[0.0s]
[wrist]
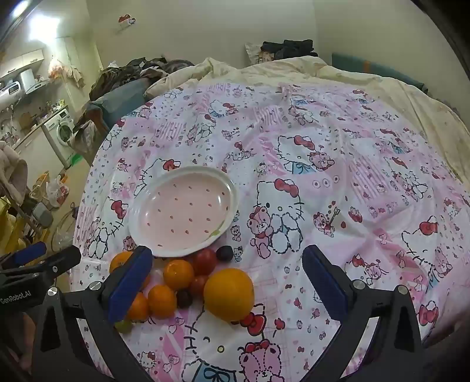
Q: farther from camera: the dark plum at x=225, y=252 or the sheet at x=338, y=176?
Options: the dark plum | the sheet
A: the sheet
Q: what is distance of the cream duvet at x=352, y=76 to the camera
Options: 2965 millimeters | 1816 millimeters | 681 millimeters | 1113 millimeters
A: 681 millimeters
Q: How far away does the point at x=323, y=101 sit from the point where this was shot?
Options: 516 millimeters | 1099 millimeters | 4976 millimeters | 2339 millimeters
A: 516 millimeters
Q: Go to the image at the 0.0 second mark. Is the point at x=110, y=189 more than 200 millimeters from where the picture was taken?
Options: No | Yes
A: Yes
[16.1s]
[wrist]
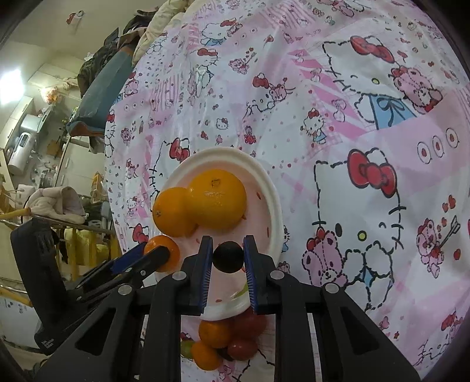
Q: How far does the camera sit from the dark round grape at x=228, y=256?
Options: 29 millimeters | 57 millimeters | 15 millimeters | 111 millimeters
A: 111 millimeters
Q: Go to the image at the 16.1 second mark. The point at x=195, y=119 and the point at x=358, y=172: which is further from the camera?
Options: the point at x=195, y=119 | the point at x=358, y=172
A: the point at x=195, y=119
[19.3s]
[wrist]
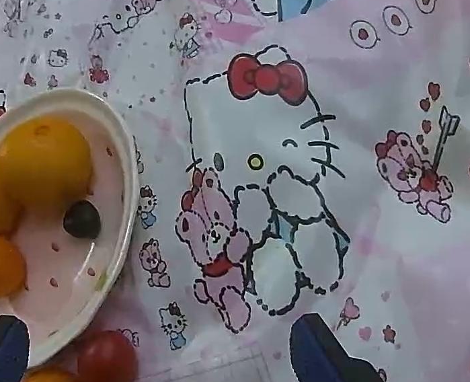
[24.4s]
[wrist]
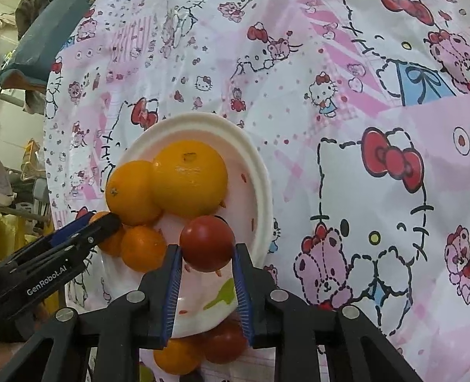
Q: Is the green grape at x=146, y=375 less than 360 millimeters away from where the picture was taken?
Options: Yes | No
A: Yes
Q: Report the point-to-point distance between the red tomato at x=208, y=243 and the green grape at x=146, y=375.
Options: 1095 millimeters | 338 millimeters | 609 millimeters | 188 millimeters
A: 188 millimeters
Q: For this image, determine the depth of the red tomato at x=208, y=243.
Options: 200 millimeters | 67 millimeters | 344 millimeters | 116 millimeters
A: 116 millimeters
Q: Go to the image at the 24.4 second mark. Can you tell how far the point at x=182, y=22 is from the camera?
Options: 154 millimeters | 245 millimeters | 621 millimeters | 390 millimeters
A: 245 millimeters
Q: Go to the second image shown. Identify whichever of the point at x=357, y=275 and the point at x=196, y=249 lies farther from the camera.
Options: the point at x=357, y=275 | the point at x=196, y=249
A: the point at x=196, y=249
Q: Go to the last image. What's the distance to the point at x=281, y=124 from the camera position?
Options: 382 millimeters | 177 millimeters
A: 177 millimeters
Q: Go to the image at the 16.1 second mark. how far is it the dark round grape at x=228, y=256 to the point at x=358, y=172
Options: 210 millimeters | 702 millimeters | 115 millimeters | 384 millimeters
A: 115 millimeters
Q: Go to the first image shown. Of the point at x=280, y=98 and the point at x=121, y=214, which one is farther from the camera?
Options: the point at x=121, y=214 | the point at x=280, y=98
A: the point at x=280, y=98
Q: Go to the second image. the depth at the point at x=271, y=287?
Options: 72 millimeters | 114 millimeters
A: 72 millimeters
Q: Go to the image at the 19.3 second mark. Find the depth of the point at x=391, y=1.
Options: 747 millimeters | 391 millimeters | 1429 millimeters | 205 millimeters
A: 205 millimeters
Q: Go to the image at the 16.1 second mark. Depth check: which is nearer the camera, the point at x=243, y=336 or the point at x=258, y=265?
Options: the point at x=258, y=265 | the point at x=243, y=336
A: the point at x=258, y=265
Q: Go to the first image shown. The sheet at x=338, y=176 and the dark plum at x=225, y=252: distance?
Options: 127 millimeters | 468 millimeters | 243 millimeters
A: 243 millimeters
